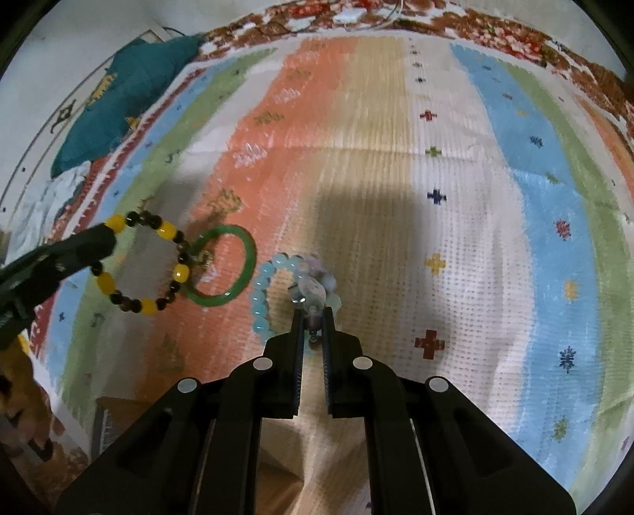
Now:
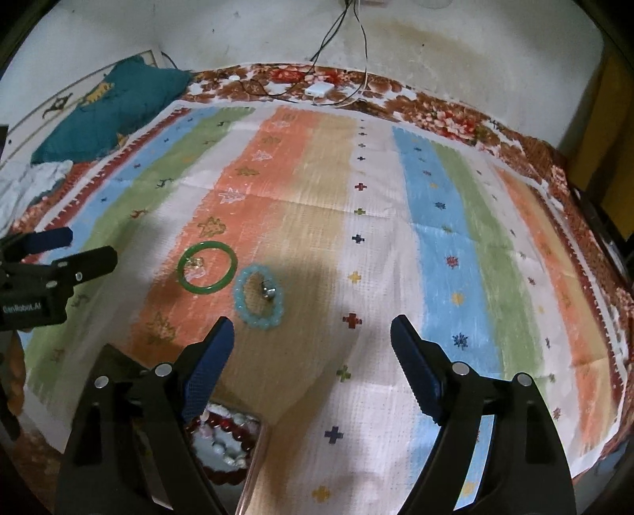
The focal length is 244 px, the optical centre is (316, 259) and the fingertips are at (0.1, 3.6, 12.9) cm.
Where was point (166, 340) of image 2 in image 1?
[176, 371]
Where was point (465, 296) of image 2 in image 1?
[579, 286]
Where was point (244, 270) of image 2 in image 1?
[266, 265]
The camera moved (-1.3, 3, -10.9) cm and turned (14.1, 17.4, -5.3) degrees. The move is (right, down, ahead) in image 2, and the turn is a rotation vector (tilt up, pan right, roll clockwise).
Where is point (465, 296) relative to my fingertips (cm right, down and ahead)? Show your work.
In image 1: (579, 286)
Lens distortion: too large to triangulate
Depth ≈ 27.7 cm
Right of the camera ≈ 19.8 cm
Down from the camera ≈ 4.9 cm
Offset = (right, down, depth) - fingertips = (19.8, 4.9, 27.7) - (0.1, 3.6, 12.9) = (19.7, 1.3, 14.8) cm
Between the fingers? no
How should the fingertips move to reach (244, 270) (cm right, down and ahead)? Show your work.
In image 1: (266, 265)
Lens distortion: small
Without the rotation = (266, 265) rotated by (-14.1, -17.4, 5.3) degrees = (173, 322)
Disparity in x = 173 - 244 = -71 px
Pixels from centre = 173 - 316 = -143 px
Depth = (focal length × move right - pixels from centre × move ahead) / disparity = (244 × (-1.3) - (-143) × (-10.9)) / (-71) = (-317.2 - 1558.7) / (-71) = -1875.9 / (-71) = 26.4 cm
Right of the camera ≈ -8.0 cm
Down from the camera ≈ 1.2 cm
Offset = (right, down, depth) - fingertips = (-8.0, 1.2, 26.4) - (0.1, 3.6, 12.9) = (-8.1, -2.4, 13.5) cm
Between the fingers? no
